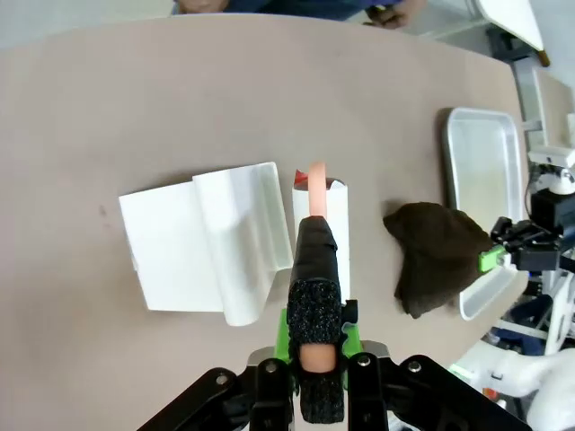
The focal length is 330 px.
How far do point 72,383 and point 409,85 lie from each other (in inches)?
21.14

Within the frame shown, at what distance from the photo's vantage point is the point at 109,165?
240mm

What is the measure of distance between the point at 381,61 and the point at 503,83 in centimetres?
44.3

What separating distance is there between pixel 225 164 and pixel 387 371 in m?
0.236

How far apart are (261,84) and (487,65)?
1.804 feet

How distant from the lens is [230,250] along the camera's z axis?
20.8 cm

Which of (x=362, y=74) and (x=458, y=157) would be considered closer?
(x=362, y=74)

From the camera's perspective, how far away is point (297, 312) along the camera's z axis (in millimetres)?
113

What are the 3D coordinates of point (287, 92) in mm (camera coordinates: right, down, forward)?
(0, -132, 318)

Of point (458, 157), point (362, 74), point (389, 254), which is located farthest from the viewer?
point (458, 157)

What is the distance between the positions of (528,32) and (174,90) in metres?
1.175

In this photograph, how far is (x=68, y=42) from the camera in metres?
0.205

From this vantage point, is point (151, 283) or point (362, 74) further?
point (362, 74)

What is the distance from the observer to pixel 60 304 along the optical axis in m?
0.224

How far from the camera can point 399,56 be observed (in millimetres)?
401

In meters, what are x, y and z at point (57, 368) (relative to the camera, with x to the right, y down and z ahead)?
(-0.208, 0.134, 0.221)

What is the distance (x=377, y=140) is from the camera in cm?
38.7

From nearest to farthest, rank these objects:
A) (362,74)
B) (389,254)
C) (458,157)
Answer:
1. (362,74)
2. (389,254)
3. (458,157)

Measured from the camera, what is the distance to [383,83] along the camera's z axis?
386 millimetres

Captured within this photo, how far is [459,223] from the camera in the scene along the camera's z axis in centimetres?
36.2

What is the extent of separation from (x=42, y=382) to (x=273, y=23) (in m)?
0.425

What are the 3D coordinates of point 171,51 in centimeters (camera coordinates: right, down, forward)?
(-10.5, -15.2, 25.4)

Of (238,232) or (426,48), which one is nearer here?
(238,232)
